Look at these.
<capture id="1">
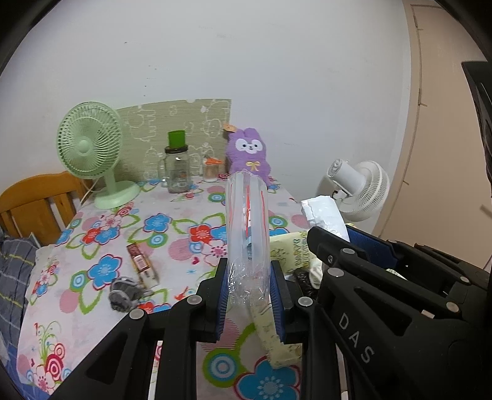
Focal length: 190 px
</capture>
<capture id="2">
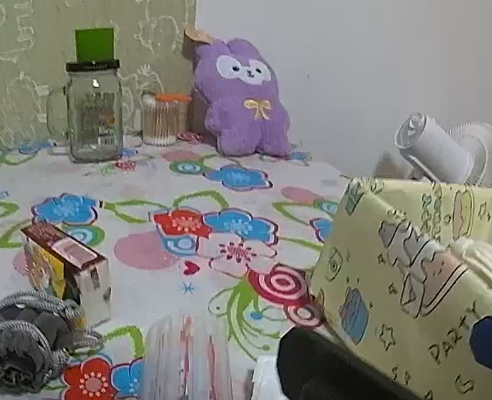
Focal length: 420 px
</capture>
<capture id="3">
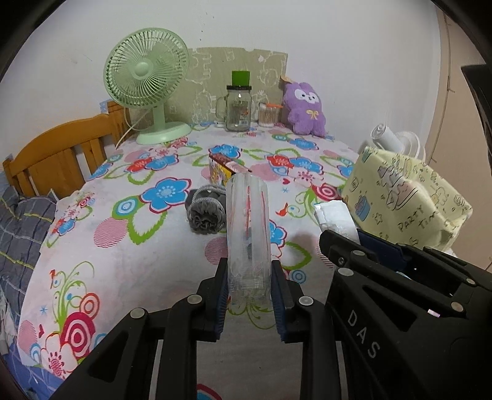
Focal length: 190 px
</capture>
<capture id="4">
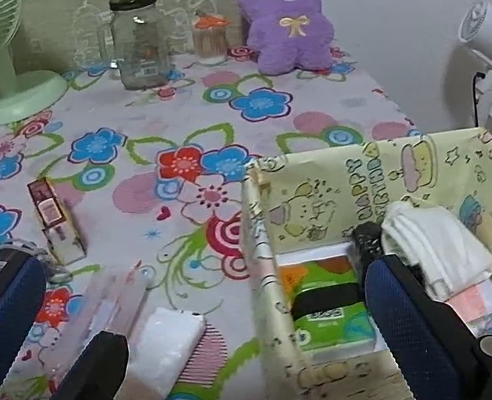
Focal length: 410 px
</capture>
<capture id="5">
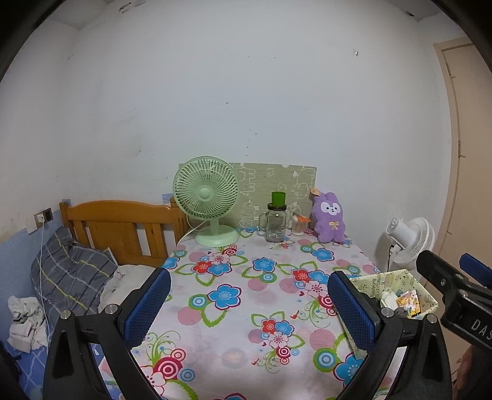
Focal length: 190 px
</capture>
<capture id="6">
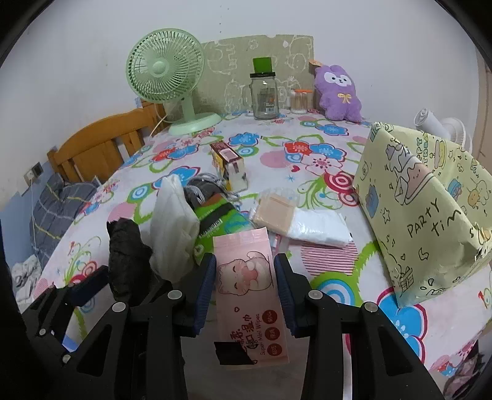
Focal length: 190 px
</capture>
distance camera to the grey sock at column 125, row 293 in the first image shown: 213 mm
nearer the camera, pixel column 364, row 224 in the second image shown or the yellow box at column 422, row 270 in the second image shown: the yellow box at column 422, row 270 in the second image shown
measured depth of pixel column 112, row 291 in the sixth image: 118 mm
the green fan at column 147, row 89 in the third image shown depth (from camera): 316 mm
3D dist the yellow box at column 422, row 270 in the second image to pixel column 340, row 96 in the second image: 698 mm
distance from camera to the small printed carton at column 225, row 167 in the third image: 235 mm
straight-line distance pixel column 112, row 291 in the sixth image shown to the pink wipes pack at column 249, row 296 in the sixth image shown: 113 mm
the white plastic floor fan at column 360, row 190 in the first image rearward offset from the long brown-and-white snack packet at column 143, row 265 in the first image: 435 mm
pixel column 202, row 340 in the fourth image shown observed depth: 277 mm
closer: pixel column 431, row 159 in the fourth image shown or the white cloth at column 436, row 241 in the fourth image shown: the white cloth at column 436, row 241 in the fourth image shown
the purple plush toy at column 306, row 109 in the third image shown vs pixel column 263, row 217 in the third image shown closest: pixel column 263, row 217 in the third image shown
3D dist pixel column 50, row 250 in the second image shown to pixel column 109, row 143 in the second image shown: 325 mm
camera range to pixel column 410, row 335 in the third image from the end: 90 mm
